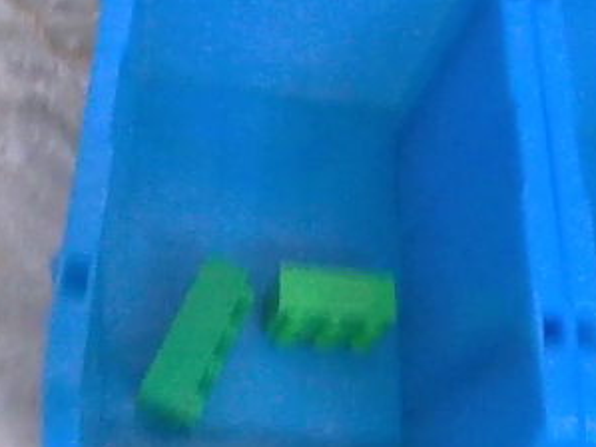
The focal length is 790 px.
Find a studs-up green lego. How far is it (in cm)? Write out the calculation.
Position in the image: (186, 368)
Edges: (160, 420), (236, 268)
Span in the image = √((236 - 160)² + (420 - 268)²) = 170 px
Actual span ≈ 6.7 cm
Distance = focal length · actual span / span in the image = 790 · 6.7 / 170 = 31.1 cm
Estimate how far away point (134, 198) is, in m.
0.36
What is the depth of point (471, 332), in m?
0.28
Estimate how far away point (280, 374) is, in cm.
33.2
